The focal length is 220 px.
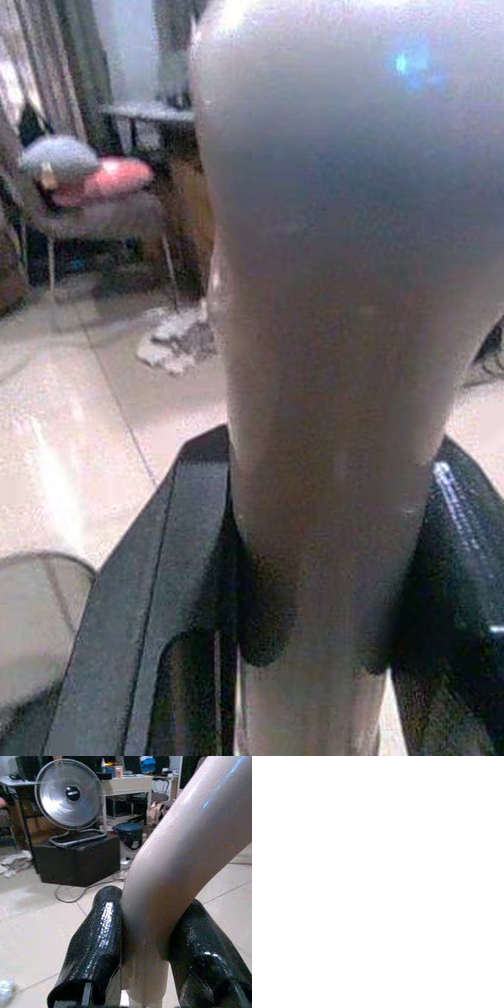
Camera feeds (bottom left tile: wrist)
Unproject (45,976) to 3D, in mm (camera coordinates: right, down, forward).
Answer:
(-338, 398, 904)

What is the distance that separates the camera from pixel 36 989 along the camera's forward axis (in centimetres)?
86.1

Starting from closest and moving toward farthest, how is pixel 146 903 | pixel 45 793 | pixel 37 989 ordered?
pixel 146 903 → pixel 37 989 → pixel 45 793

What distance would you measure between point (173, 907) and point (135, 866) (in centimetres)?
1.8

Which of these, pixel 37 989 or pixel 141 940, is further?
pixel 37 989

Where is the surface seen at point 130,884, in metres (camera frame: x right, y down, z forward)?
(0.002, 0.001, 0.070)

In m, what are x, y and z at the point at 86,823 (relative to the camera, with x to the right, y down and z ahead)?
(-0.263, -0.393, 1.437)

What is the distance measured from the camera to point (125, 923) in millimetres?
73

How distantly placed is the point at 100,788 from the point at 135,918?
1496 millimetres

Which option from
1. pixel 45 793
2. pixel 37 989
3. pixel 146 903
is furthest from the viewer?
pixel 45 793

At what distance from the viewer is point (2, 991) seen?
799mm

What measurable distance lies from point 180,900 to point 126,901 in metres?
0.018

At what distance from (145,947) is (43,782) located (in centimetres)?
146.4

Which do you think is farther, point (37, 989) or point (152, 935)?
point (37, 989)

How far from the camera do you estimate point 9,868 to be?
171.8 centimetres

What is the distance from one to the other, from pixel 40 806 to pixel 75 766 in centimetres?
32.8

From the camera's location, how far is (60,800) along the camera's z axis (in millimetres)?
1348

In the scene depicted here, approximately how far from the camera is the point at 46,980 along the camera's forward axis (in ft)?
2.920

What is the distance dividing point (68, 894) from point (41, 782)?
0.710 meters

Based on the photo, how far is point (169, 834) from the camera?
0.203 ft

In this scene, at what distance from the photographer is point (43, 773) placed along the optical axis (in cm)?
128.7

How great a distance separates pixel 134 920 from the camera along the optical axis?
7.0 cm

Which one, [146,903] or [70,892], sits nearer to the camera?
[146,903]
